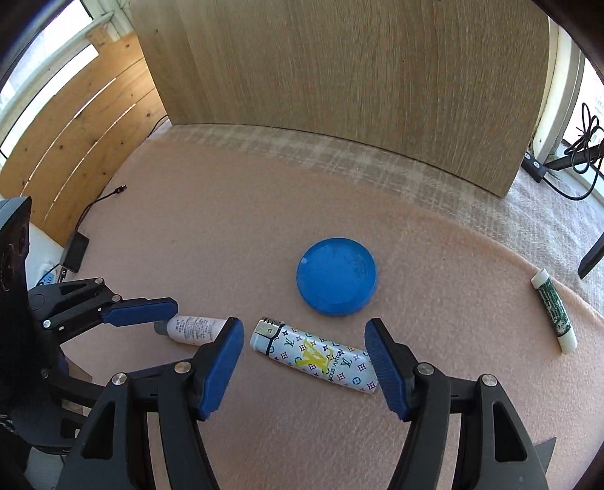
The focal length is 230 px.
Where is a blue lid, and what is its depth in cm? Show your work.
Pixel: (336, 276)
Endpoints: (296, 276), (376, 276)
Span in pixels = 376 - 296 = 80 px
Physical span ≈ 4.9 cm
Distance from the camera = focal length × physical span / span in pixels = 230 × 4.9 / 80 = 14.1 cm
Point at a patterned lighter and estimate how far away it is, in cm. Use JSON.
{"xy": [325, 359], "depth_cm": 12.3}
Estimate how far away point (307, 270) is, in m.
0.147
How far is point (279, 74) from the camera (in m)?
0.179
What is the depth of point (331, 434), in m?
0.111
